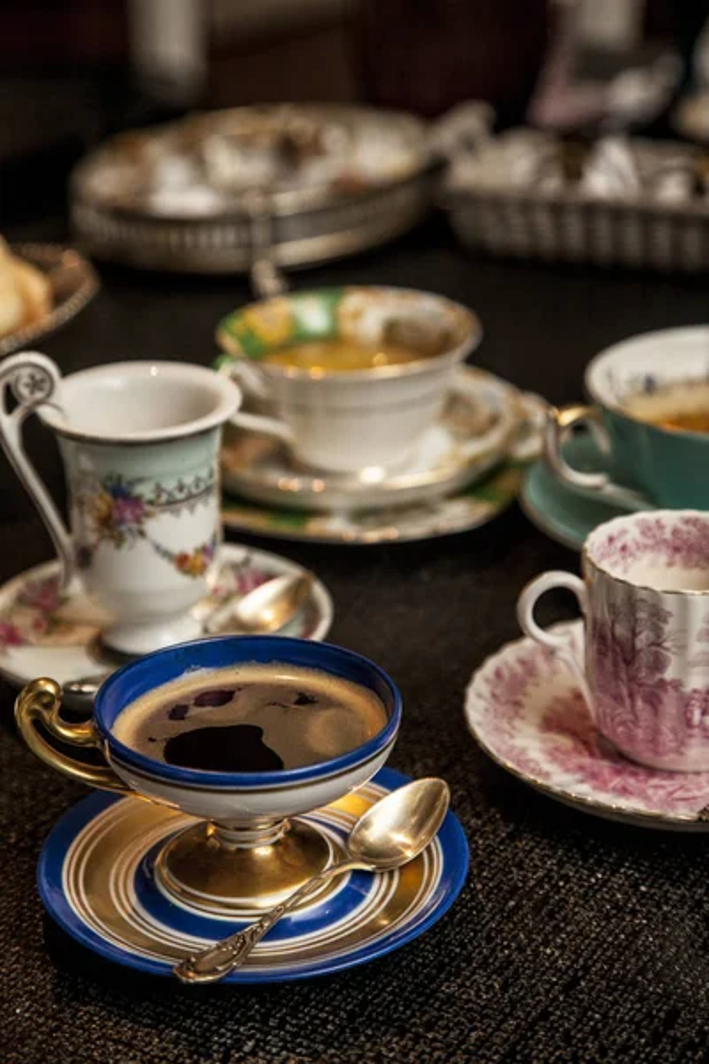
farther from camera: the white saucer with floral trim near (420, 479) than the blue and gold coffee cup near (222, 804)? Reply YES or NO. YES
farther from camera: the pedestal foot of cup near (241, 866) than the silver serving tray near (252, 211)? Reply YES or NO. NO
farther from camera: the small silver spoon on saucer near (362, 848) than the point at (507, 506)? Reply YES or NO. NO
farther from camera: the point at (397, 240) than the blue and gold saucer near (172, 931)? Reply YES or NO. YES
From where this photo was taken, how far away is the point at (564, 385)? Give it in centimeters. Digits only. 126.1
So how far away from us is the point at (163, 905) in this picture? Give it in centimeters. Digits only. 76.0
